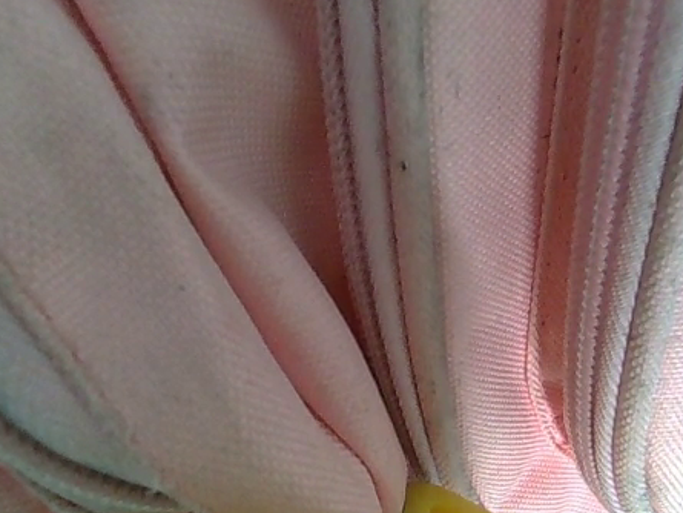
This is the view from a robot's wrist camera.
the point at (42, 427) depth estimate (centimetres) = 7.2
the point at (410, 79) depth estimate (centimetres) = 6.9
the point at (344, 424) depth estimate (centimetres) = 7.5
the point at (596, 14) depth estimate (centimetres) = 6.8
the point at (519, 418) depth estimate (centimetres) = 9.7
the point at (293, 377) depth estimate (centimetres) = 7.5
